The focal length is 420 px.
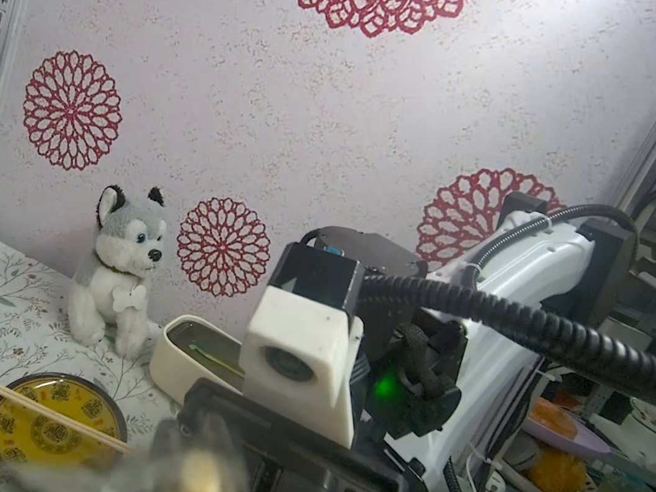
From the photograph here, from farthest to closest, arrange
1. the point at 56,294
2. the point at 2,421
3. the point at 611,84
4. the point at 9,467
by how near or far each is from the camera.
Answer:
the point at 611,84, the point at 56,294, the point at 2,421, the point at 9,467

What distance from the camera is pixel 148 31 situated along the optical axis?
64.4cm

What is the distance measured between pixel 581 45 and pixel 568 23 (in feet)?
0.112

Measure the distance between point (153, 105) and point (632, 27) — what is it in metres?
0.700

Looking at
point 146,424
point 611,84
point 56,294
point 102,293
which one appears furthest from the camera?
point 611,84

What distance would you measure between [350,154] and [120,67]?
429 millimetres

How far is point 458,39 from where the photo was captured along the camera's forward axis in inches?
26.67

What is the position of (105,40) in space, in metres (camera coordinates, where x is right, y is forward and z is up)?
(-0.390, 0.642, 0.346)

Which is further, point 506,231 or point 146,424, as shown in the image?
point 146,424

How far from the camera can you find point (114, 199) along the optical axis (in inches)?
20.41

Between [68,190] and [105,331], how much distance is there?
29.1 cm

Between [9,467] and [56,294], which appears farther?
[56,294]

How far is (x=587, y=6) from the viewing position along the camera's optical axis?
2.224ft

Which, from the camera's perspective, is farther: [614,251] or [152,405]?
[152,405]

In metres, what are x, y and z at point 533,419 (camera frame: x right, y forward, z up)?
(0.305, 0.826, -0.254)

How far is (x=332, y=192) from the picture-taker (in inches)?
28.14

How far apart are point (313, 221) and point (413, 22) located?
0.323 metres

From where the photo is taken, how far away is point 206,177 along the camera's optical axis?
699 millimetres

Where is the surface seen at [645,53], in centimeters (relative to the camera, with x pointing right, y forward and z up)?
(40.8, 69.5, 25.0)

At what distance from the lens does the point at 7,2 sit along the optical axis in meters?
0.588

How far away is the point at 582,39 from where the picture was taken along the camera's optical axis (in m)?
0.686

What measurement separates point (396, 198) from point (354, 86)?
0.588 ft

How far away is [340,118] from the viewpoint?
0.691m
